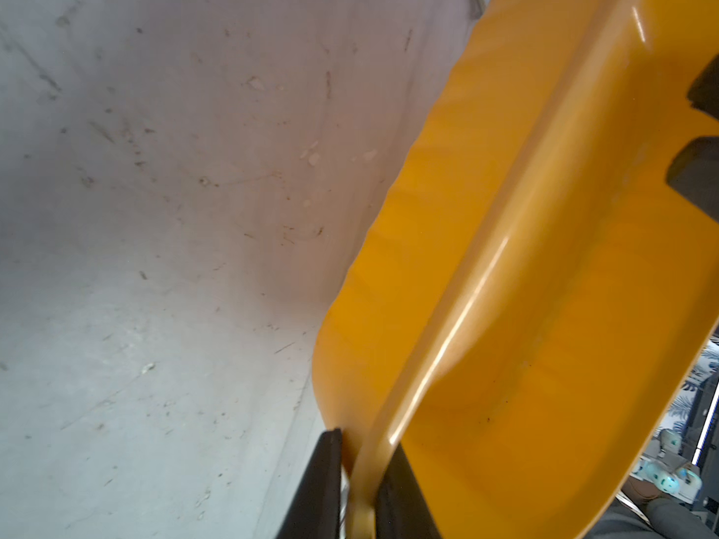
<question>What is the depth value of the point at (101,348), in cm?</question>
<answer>~10.7cm</answer>
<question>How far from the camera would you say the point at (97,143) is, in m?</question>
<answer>~0.089m</answer>
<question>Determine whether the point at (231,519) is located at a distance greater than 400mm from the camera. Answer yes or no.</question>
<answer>No</answer>
